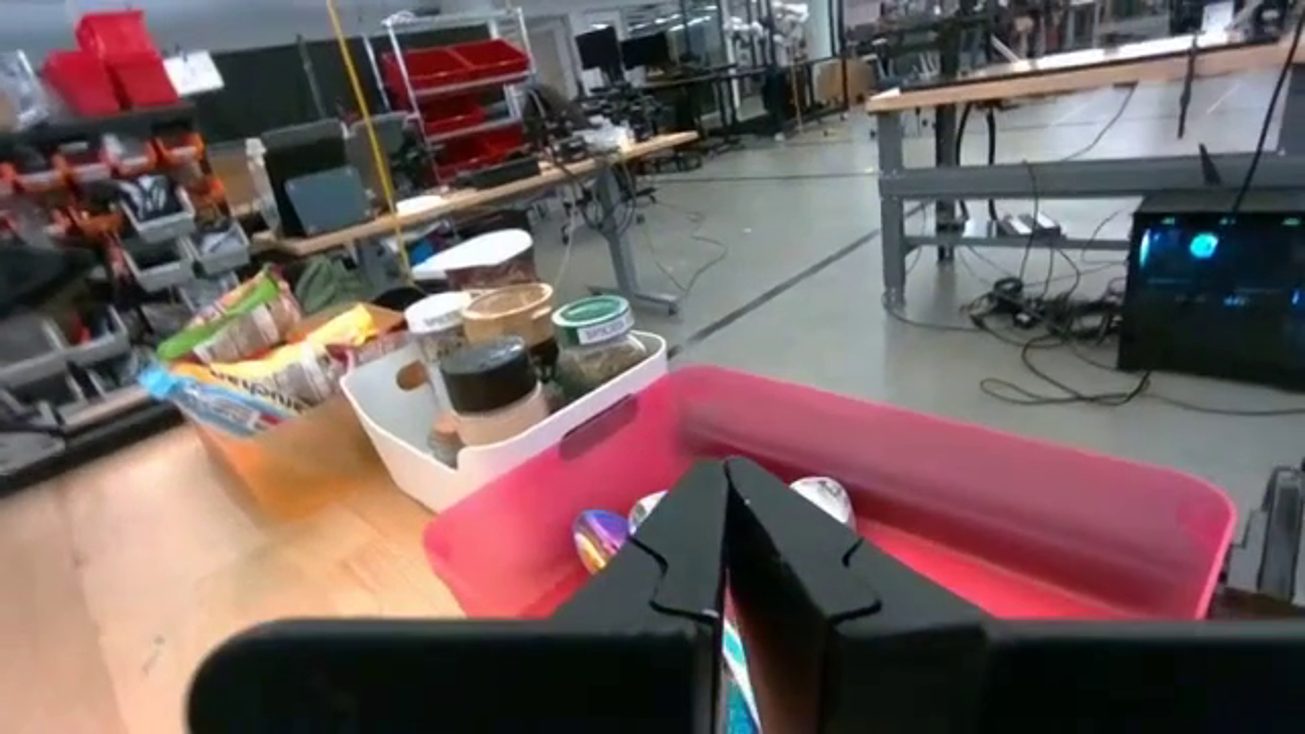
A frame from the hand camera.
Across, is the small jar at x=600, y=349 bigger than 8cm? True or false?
False.

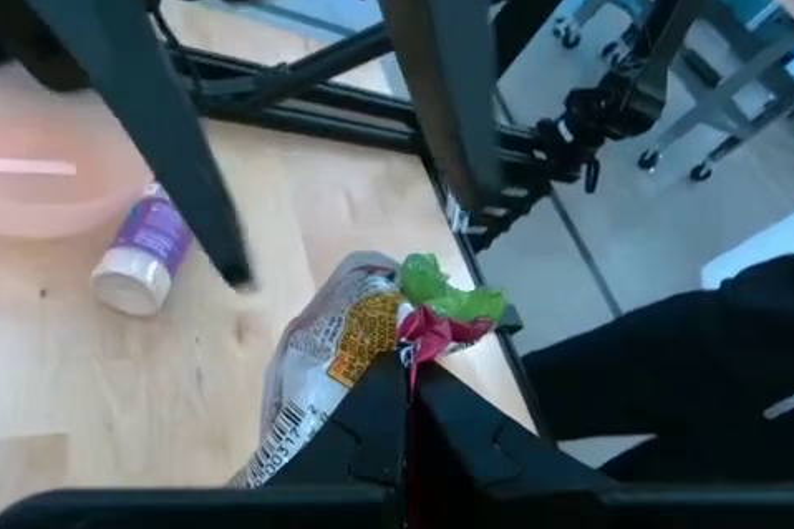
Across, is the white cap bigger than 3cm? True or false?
True.

